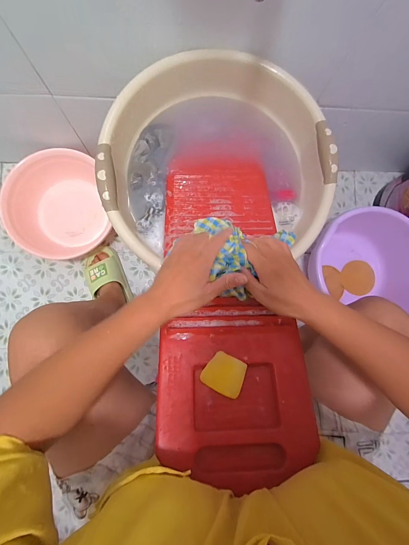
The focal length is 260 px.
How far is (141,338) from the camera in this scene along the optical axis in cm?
30.8

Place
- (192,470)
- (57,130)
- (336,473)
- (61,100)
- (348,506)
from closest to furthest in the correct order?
(348,506)
(336,473)
(192,470)
(61,100)
(57,130)

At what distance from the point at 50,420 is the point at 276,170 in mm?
542

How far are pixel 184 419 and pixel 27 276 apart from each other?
2.527 ft

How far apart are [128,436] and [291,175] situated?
0.552 m

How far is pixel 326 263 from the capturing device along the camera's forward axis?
3.316 ft

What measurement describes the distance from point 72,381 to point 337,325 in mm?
307

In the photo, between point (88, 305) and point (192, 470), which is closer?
point (192, 470)

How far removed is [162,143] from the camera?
0.527 m

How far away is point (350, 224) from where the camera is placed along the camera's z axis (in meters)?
0.889

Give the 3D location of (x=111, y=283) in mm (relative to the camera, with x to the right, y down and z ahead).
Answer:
(-273, 31, 759)

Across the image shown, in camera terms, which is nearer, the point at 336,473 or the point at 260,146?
the point at 336,473

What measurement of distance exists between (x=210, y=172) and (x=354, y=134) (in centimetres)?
79.9

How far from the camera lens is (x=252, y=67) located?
488mm

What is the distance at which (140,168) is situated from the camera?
20.17 inches

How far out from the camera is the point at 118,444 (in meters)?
0.370

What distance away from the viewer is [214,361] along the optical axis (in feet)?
1.111

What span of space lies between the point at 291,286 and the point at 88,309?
0.364 meters

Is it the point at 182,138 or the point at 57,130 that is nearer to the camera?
the point at 182,138

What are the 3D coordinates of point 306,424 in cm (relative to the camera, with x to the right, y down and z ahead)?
(12.6, 18.8, 32.0)

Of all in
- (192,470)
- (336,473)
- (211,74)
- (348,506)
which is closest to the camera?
(348,506)

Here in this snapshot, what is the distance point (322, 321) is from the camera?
0.320 metres

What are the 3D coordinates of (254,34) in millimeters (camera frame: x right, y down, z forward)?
(91, -432, 471)
